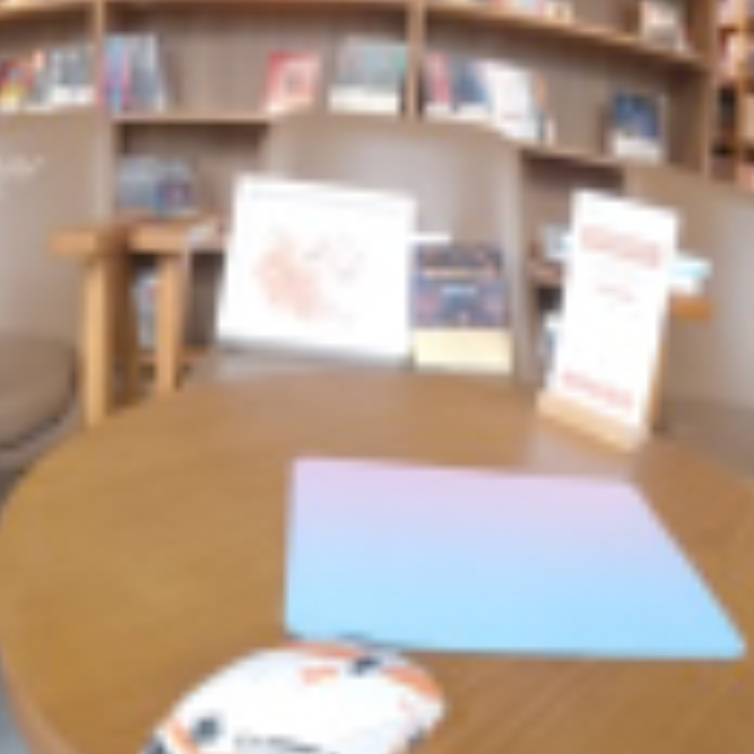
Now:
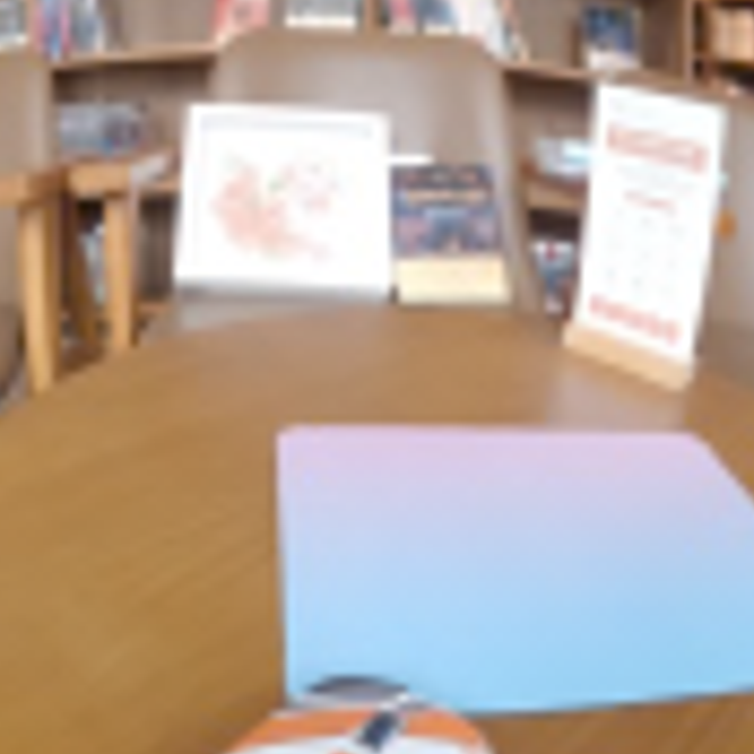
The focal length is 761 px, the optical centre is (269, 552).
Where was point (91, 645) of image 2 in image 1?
[149, 589]
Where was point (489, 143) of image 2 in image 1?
[504, 226]
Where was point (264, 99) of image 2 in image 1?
[305, 176]
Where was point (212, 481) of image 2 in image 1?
[242, 491]
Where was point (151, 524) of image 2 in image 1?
[195, 517]
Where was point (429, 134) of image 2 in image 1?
[450, 215]
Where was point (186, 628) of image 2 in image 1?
[217, 583]
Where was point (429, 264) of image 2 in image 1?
[441, 334]
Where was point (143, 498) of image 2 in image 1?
[189, 499]
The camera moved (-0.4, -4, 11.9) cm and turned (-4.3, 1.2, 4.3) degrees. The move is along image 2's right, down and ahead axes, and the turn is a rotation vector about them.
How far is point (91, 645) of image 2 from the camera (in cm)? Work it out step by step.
Same point in image 1: (149, 589)
Lens distortion: small
With the camera's turn undone = (149, 589) rotated by (4.3, -1.2, -4.3) degrees = (134, 541)
Shift in y = 541 − 645 = -104 px
Pixels from centre = 541 − 552 = -11 px
Depth = (focal length × move down − pixels from centre × move ahead) / shift = (761 × (-4) − (-11) × 11.9) / (-104) = (-3044 − (-130.9)) / (-104) = -2913.1 / (-104) = 28.0 cm
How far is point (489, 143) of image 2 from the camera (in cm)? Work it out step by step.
Same point in image 1: (504, 226)
Lens distortion: too large to triangulate
Estimated depth ≈ 97.1 cm
